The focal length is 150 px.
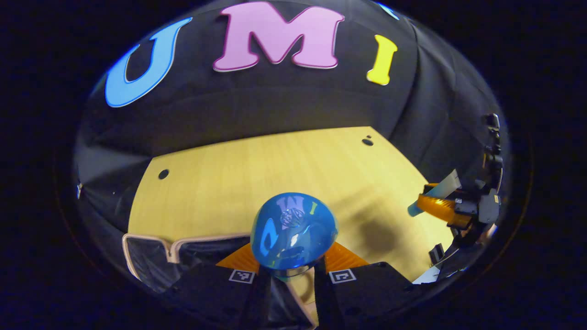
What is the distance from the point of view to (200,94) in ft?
1.004

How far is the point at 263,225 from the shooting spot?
0.082 metres

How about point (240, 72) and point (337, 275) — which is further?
point (240, 72)

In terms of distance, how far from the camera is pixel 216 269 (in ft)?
0.204

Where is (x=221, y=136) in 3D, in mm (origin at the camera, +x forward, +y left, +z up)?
(483, 274, 132)

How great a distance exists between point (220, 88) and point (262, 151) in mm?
290

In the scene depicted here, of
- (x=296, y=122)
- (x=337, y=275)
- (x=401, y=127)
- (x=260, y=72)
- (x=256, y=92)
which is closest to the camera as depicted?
(x=337, y=275)

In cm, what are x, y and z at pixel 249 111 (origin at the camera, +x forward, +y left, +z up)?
(43.7, 15.4, 21.0)

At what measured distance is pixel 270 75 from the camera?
1.131 feet

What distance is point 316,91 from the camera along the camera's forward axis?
0.440 metres

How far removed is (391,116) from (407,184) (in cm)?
47.4

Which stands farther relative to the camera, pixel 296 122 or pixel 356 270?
pixel 296 122

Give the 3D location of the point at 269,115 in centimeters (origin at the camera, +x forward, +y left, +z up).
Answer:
(48.0, 9.5, 20.6)

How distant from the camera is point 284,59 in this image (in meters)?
0.305

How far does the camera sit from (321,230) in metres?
0.083

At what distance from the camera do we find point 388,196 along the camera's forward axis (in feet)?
1.324

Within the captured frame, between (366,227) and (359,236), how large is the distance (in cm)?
3.5

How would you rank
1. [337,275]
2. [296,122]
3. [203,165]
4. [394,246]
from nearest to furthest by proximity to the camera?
[337,275] → [394,246] → [203,165] → [296,122]

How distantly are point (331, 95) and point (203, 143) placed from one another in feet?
1.696

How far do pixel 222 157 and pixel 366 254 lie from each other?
56.2cm

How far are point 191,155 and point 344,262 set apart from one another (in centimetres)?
62.4

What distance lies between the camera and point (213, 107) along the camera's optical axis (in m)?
0.367

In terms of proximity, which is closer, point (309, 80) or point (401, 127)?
point (309, 80)
